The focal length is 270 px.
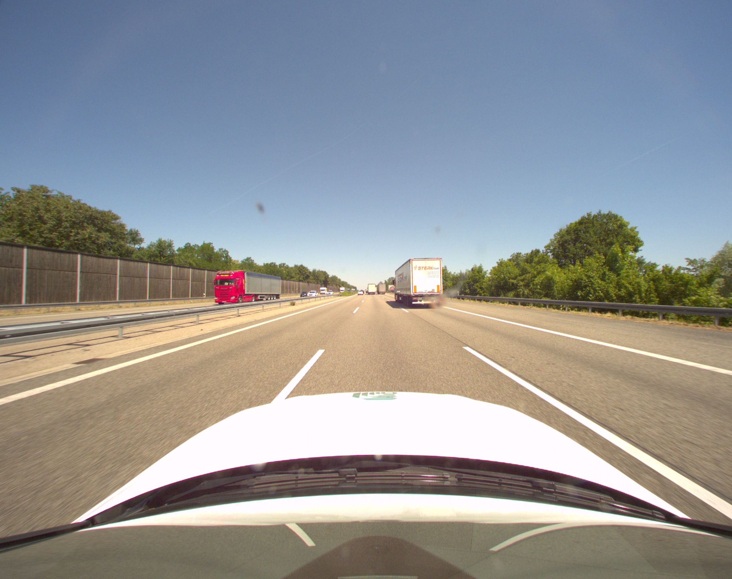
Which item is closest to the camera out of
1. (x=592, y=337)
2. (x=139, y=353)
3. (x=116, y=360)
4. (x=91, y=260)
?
(x=116, y=360)

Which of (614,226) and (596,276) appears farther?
(614,226)

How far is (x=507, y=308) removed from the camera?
2108 cm

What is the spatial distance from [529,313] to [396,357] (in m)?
14.4

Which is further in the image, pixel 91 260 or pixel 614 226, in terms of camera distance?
pixel 614 226

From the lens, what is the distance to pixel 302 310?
2156 cm

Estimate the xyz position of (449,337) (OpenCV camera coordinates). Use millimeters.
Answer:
(2447, 1528, 8534)

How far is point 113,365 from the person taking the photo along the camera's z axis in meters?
5.72

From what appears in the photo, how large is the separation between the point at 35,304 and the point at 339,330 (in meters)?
26.8

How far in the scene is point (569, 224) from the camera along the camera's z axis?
59268mm

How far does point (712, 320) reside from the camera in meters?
12.8

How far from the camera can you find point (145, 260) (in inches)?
1457

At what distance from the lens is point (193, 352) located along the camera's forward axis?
6.84 m

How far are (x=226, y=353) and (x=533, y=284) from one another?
29.9 metres

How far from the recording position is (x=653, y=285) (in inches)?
642

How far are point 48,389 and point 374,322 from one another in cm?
1017

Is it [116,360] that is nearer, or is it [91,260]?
[116,360]

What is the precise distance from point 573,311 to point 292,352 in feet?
60.7

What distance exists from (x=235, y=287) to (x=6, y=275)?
16671 millimetres

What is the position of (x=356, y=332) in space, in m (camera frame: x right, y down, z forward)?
(-0.53, 1.58, 9.84)

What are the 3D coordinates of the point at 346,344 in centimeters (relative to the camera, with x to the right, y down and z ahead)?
(-70, 157, 770)

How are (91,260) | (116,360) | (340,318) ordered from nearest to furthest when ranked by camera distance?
(116,360) → (340,318) → (91,260)

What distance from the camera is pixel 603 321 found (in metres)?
12.3
